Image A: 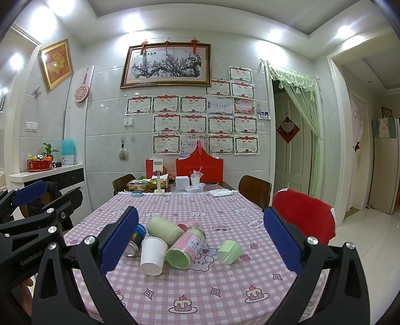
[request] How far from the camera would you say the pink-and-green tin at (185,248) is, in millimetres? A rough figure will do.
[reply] roughly 342 mm
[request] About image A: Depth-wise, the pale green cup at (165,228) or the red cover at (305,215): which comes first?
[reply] the pale green cup
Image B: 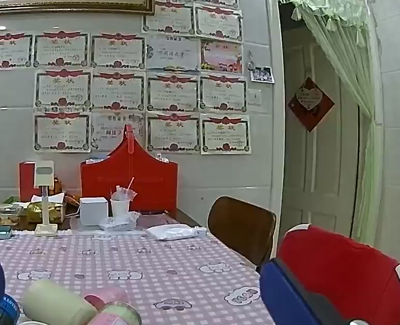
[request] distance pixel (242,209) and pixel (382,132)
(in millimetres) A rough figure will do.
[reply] roughly 1491 mm
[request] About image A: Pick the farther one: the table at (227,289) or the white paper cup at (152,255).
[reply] the white paper cup
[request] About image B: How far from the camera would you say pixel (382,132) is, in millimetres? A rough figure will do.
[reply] roughly 2035 mm
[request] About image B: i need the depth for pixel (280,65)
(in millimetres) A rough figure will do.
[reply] roughly 1759 mm
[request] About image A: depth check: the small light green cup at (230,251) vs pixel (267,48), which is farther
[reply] pixel (267,48)
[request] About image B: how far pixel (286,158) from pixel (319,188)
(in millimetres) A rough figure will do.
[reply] roughly 391 mm
